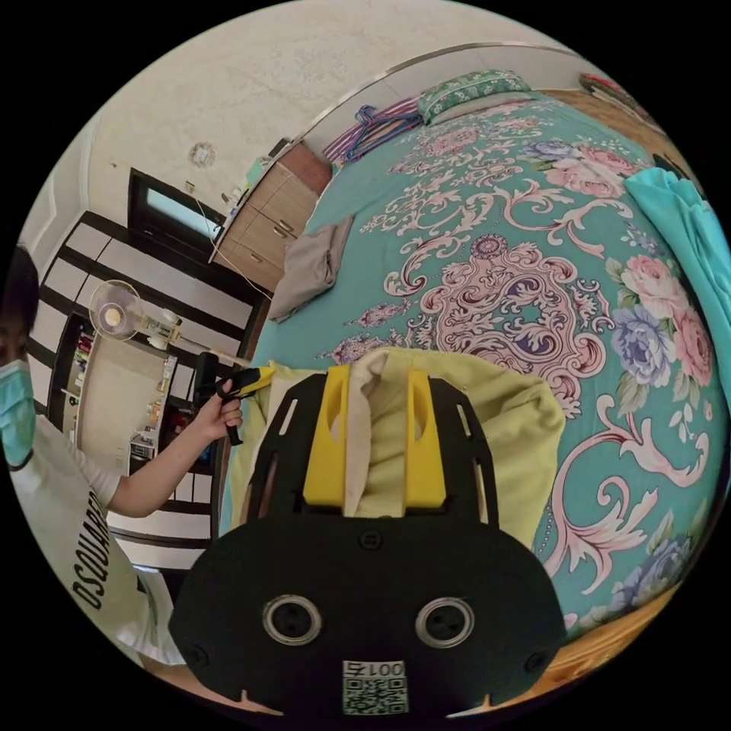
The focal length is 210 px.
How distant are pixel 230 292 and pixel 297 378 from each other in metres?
2.642

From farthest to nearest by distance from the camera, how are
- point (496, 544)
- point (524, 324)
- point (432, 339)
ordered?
point (432, 339), point (524, 324), point (496, 544)

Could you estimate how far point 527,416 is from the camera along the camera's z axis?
0.405 ft

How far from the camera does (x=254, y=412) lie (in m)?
0.408

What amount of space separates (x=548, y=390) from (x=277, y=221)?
147.6 cm

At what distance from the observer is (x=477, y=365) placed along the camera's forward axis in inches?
6.50

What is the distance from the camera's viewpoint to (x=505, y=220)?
0.682 feet

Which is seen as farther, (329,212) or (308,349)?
(329,212)

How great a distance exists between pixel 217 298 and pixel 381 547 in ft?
9.501

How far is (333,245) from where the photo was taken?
47.5 centimetres

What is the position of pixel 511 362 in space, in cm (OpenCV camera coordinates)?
(13.2, -0.8, 16.7)

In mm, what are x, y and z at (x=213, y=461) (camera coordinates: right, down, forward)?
(-1735, 1023, 1941)

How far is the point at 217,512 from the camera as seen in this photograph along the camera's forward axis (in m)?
1.831

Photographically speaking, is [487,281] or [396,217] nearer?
[487,281]

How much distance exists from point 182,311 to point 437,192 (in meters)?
2.660

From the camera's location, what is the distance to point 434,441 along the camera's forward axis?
7.5cm

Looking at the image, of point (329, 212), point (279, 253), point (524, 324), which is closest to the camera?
point (524, 324)

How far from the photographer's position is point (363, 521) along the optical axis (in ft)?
0.159

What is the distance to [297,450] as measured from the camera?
0.072 m

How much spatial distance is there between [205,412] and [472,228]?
1.897ft

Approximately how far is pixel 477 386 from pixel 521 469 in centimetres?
7.6

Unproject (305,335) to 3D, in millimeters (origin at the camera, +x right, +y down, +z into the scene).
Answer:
(-123, -73, 424)

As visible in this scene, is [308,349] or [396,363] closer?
[396,363]
